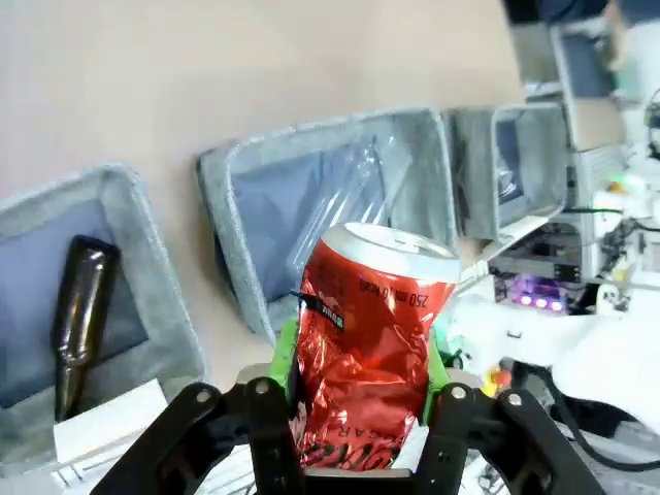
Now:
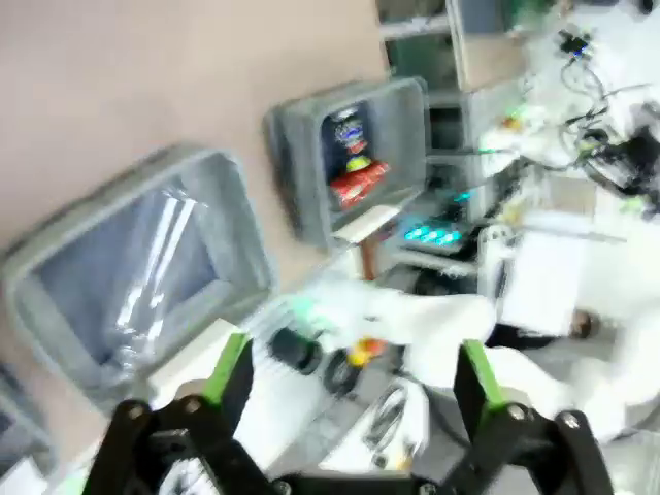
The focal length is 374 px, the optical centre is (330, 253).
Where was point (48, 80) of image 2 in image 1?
[274, 28]
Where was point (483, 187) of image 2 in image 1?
[595, 245]
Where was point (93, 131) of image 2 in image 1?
[308, 81]
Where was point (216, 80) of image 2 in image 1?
[405, 73]
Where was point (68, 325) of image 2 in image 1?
[251, 248]
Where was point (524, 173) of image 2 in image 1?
[629, 240]
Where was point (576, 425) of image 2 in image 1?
on the gripper
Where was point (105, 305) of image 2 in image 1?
[292, 241]
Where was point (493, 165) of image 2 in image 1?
[605, 224]
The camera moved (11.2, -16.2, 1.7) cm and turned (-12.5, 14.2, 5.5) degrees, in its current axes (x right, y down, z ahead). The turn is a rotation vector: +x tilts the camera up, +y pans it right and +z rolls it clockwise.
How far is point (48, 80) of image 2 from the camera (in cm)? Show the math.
Same point in image 1: (274, 28)
Lens distortion: too large to triangulate
Estimated depth ≈ 28.8 cm
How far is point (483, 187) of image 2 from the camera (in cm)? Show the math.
Same point in image 1: (595, 245)
Lens distortion: too large to triangulate
Estimated depth ≈ 163.1 cm
